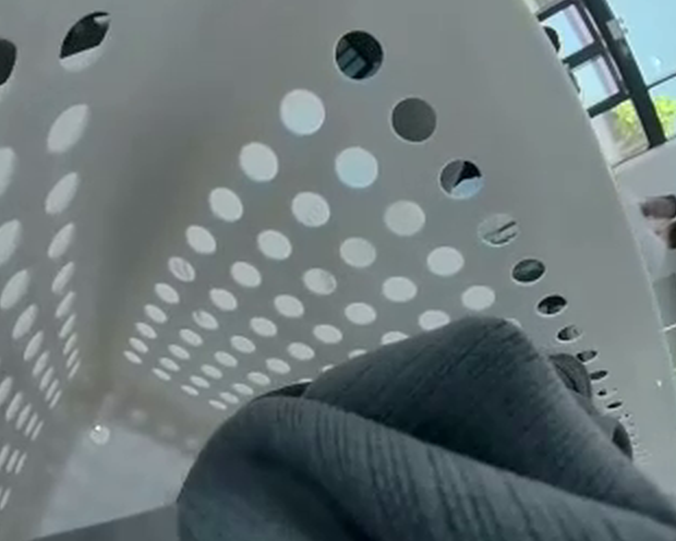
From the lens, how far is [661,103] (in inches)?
117.83

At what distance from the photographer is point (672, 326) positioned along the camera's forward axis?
3216mm

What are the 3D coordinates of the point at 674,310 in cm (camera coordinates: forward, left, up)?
(320.7, -489.1, -47.7)

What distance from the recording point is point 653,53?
2.77 metres

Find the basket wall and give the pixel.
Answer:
[184, 190]

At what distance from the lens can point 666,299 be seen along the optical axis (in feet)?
10.73

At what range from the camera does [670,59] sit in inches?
104.77

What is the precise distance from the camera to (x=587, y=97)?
356.7 cm

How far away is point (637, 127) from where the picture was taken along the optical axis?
3.33 m

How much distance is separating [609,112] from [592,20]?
1.32 metres

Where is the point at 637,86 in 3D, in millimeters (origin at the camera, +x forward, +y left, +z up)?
(3091, -3871, 2795)

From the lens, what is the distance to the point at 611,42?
9.931 ft

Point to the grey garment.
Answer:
(445, 539)
